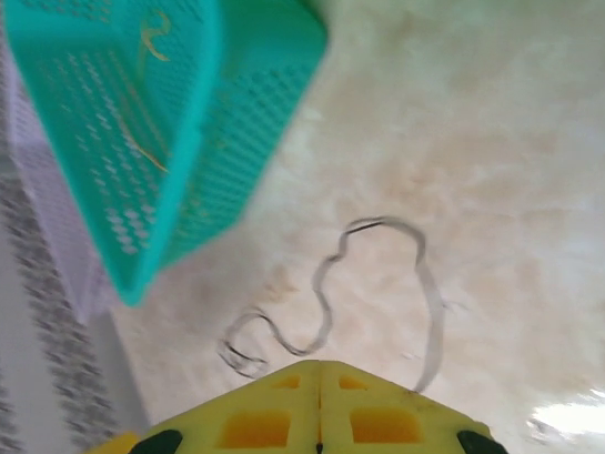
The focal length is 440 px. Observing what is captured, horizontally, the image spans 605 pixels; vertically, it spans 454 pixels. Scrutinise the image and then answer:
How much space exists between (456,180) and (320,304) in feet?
0.49

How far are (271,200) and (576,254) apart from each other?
8.58 inches

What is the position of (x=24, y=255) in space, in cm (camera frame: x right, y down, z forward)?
(-49.7, 5.2, 79.5)

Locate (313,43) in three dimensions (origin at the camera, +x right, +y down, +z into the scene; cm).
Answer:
(0.6, -10.5, 24.7)

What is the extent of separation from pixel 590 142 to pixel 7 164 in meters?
0.93

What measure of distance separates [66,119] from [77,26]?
121 mm

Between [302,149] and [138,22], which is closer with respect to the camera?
[302,149]

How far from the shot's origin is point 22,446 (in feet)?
2.27

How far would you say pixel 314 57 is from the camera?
0.26m

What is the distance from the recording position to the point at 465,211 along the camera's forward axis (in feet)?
0.73

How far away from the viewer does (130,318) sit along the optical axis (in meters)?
0.69

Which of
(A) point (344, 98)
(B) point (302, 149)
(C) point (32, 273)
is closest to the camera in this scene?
(A) point (344, 98)

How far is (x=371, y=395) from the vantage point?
0.07 m

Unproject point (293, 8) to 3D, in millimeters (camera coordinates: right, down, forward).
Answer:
(-5, -124, 245)

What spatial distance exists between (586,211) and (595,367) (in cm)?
7.1

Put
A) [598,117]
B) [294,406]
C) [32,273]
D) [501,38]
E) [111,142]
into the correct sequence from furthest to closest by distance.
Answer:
[32,273]
[111,142]
[501,38]
[598,117]
[294,406]

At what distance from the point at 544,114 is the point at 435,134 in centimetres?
5.5

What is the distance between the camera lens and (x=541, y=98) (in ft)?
0.60

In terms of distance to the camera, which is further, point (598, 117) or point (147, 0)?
point (147, 0)

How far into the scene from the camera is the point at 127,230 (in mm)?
366

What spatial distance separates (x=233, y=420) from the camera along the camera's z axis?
0.235 feet

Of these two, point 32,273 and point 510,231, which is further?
point 32,273

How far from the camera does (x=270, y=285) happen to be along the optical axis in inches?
14.69
